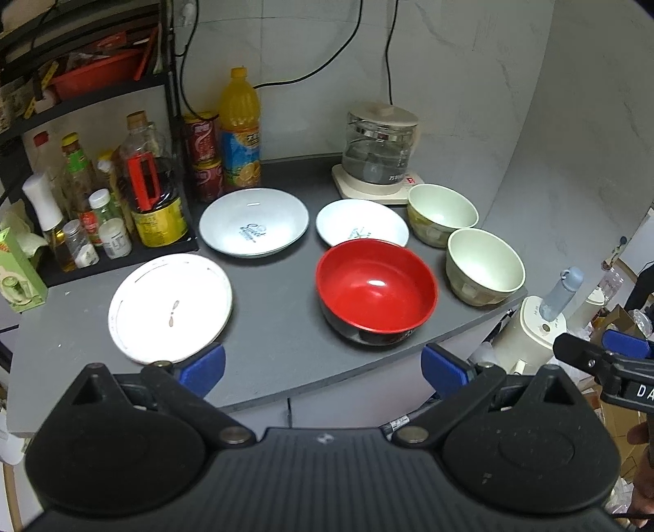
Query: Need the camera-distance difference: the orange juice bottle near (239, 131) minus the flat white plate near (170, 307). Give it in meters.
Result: ~0.092 m.
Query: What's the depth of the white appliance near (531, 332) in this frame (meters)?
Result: ~0.747 m.
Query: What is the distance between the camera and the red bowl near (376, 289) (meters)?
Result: ~0.457 m.
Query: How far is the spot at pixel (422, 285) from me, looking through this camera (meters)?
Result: ~0.419 m.
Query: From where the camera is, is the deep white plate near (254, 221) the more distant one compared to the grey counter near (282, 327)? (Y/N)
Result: Y.
